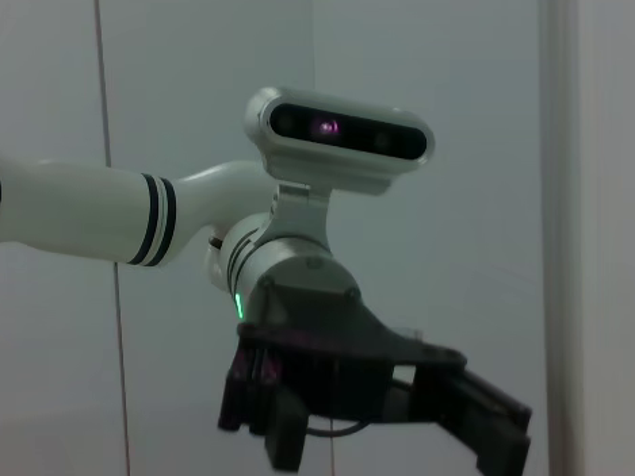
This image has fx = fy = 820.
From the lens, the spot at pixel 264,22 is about 5 feet away.
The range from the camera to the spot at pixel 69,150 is 5 feet.
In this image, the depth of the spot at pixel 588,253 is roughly 4 feet.
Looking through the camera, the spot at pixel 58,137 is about 5 feet away.
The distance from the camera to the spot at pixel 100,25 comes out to 5 feet.
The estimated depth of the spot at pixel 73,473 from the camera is 5 feet.
